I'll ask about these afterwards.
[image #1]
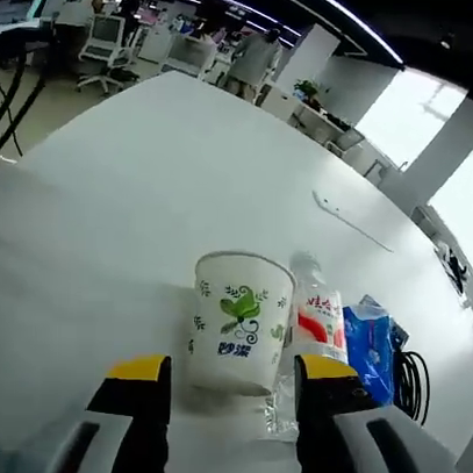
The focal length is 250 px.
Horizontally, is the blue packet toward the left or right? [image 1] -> Right.
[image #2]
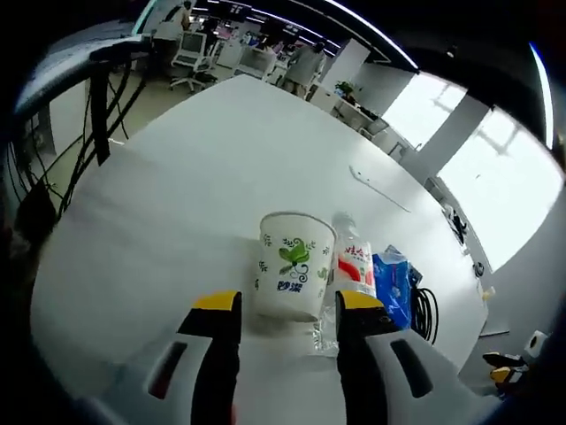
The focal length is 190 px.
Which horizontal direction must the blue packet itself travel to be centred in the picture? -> Left.
